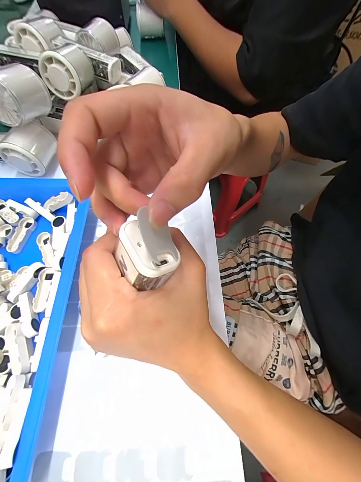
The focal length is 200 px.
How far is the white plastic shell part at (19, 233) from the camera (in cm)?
26.4
